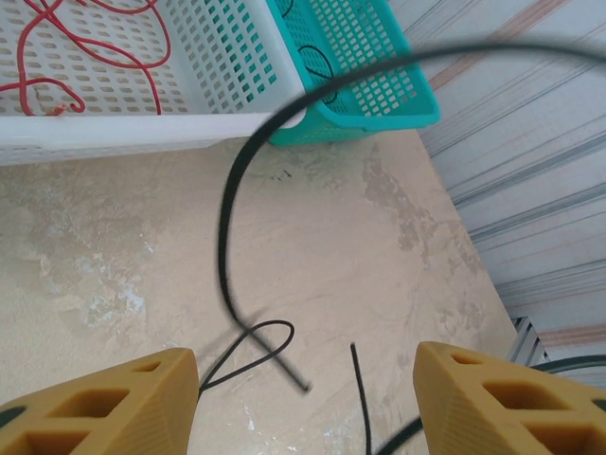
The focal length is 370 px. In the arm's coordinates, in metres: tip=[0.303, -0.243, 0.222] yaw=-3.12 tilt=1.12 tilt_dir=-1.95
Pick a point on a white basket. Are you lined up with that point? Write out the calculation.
White basket: pixel (228, 75)
Where the gripper would land, going straight down: (101, 403)
Gap right in the image: about 0.027 m
Gap up in the image: about 0.270 m
Image right, in the arm's axes = (cos(yaw), sin(yaw)) = (cos(-3.12), sin(-3.12)) = (-1.000, -0.022)
Image up, in the arm's axes = (-sin(yaw), cos(yaw)) = (0.022, -1.000)
Move = gap right * image right + gap up * image up = 0.027 * (-1.000, -0.022) + 0.270 * (0.022, -1.000) = (-0.021, -0.271) m
New position = tip + move = (0.303, -0.243) + (-0.021, -0.271) = (0.282, -0.514) m
Length of the move = sqrt((-0.021)^2 + (-0.271)^2) = 0.272 m
Lined up (within 0.02 m)? 0.272 >= 0.02, so no
